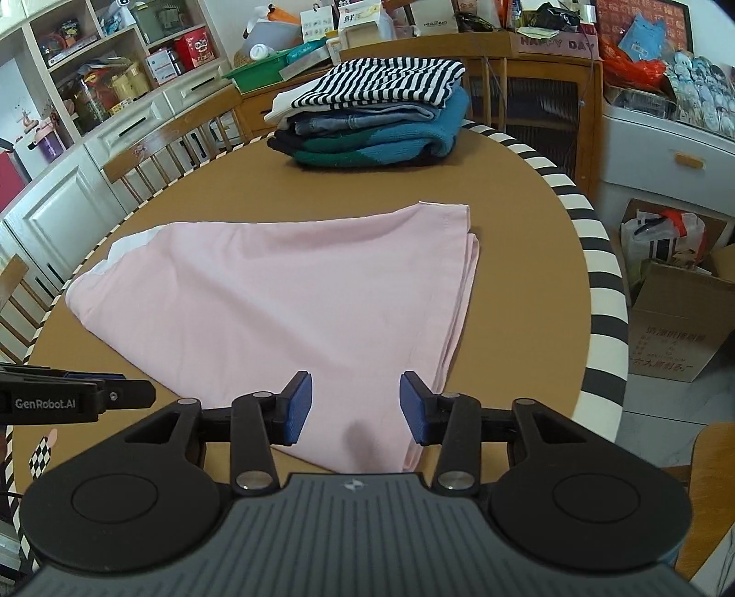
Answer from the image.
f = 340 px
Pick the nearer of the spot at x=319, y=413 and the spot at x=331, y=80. spot at x=319, y=413
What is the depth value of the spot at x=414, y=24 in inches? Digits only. 27.4
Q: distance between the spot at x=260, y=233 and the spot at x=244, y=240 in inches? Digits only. 0.8
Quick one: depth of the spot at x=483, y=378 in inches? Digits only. 7.5
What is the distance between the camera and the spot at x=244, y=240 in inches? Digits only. 14.3
